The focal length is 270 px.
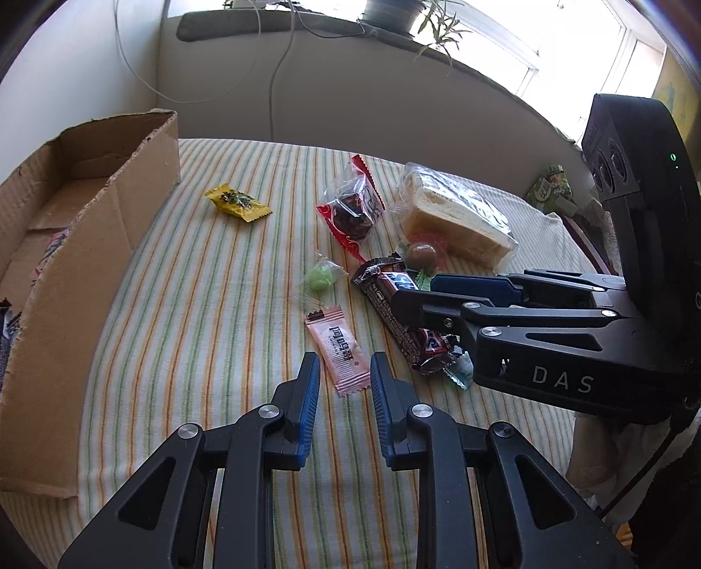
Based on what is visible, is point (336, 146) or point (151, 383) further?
point (336, 146)

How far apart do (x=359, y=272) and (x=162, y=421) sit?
14.1 cm

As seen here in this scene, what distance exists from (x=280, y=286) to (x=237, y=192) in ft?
0.28

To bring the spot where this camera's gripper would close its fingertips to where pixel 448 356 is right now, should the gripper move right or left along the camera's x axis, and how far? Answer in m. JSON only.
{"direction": "right", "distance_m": 0.059}

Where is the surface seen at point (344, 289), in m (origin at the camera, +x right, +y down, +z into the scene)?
(-0.001, -0.001, 0.168)

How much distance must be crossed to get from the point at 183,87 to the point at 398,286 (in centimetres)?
64.9

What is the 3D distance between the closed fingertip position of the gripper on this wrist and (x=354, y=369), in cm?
0.8

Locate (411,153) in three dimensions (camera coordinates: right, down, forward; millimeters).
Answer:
(176, -366, 637)

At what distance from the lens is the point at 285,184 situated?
0.22 metres

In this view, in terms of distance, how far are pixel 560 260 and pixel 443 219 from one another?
261 mm

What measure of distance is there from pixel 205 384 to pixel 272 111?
603 mm

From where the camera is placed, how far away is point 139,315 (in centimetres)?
11.6

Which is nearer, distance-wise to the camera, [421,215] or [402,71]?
[421,215]

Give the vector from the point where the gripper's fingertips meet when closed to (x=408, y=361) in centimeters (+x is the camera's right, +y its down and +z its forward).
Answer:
(3.6, 0.5, 1.6)

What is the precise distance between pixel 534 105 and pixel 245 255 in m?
1.98

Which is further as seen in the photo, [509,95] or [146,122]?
[509,95]

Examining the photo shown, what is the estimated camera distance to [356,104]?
512 millimetres

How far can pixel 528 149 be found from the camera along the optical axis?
63.5cm

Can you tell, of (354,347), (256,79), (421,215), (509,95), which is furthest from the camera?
(509,95)

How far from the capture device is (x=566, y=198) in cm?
66.3

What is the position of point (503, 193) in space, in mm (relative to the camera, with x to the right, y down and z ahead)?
(248, -154, 352)

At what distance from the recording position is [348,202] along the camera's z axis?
167 mm

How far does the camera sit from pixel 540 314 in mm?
79

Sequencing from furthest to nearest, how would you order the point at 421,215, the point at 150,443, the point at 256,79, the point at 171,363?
1. the point at 256,79
2. the point at 421,215
3. the point at 171,363
4. the point at 150,443

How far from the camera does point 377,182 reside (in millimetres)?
260

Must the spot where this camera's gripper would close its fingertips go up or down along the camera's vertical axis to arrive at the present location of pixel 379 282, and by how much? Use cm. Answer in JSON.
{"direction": "up", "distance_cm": 4.0}

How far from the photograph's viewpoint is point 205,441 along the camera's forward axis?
0.212 ft
